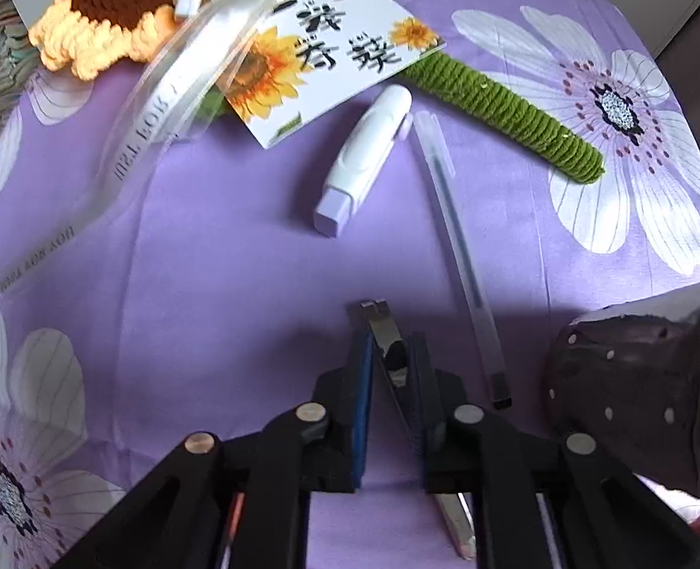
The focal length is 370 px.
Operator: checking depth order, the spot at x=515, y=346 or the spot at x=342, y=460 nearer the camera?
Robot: spot at x=342, y=460
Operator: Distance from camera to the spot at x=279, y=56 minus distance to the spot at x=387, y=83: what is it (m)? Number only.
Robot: -0.029
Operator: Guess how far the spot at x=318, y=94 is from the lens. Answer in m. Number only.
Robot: 0.146
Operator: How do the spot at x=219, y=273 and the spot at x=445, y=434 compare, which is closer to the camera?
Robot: spot at x=445, y=434
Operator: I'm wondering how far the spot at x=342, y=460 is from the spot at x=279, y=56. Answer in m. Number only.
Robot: 0.167
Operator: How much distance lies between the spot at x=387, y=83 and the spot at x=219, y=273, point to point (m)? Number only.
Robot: 0.132
